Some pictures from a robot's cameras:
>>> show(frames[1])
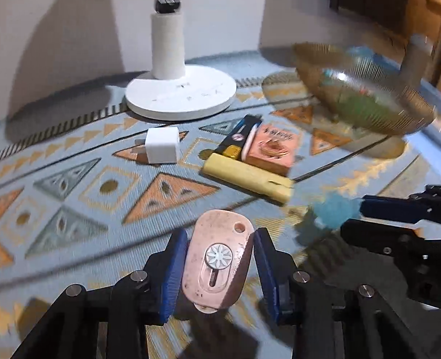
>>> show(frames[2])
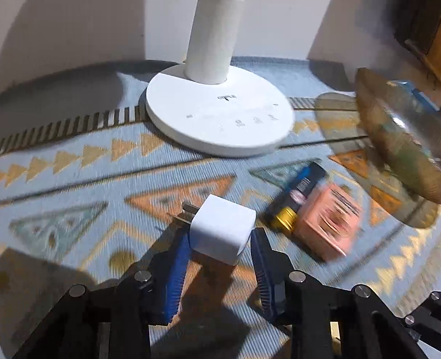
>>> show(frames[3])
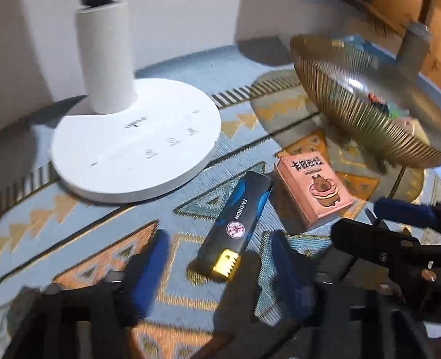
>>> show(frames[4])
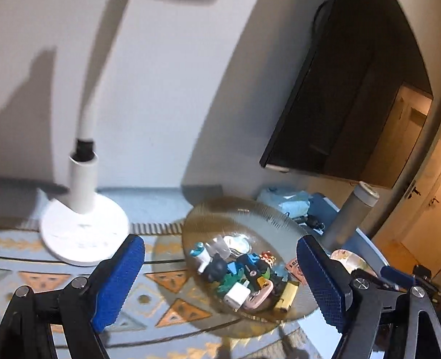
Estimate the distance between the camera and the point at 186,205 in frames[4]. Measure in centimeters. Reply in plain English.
The point at 186,205 in frames[4] has a depth from the camera of 48.0 cm.

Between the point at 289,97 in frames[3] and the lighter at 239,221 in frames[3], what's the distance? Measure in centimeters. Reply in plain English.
Between the point at 289,97 in frames[3] and the lighter at 239,221 in frames[3], the distance is 19.9 cm.

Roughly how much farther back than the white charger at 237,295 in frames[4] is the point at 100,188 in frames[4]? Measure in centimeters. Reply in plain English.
The range offset of the point at 100,188 in frames[4] beyond the white charger at 237,295 in frames[4] is 11.8 cm.

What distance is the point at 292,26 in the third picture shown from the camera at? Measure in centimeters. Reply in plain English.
The camera is separated from the point at 292,26 in the third picture shown by 34.2 cm.

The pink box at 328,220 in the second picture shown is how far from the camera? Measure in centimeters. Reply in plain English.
Measured from the camera, the pink box at 328,220 in the second picture shown is 14.4 cm away.

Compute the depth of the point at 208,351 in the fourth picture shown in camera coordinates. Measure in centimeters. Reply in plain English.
The estimated depth of the point at 208,351 in the fourth picture shown from the camera is 23.1 cm.

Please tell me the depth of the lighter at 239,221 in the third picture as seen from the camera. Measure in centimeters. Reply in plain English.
The lighter at 239,221 in the third picture lies at roughly 13.6 cm from the camera.

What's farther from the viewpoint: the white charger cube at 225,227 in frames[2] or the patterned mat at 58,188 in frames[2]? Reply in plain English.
Of the white charger cube at 225,227 in frames[2] and the patterned mat at 58,188 in frames[2], the one farther from the camera is the patterned mat.

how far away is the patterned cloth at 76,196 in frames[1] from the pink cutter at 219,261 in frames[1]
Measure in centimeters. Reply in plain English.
In the real scene, the pink cutter at 219,261 in frames[1] and the patterned cloth at 76,196 in frames[1] are separated by 14.9 cm, point to point.

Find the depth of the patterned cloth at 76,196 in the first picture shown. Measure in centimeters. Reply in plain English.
The patterned cloth at 76,196 in the first picture shown has a depth from the camera of 17.3 cm.

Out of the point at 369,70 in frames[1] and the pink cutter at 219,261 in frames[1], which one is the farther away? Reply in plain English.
Looking at the point at 369,70 in frames[1] and the pink cutter at 219,261 in frames[1], the one further back is the point at 369,70 in frames[1].

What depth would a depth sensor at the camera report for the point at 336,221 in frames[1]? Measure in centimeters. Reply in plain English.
The distance between the lens and the point at 336,221 in frames[1] is 14.1 cm.

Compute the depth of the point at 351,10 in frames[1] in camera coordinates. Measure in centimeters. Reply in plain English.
Along the camera's viewing axis, the point at 351,10 in frames[1] is 29.2 cm out.

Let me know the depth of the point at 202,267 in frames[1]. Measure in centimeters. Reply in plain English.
Relative to the camera, the point at 202,267 in frames[1] sits at a depth of 10.7 cm.

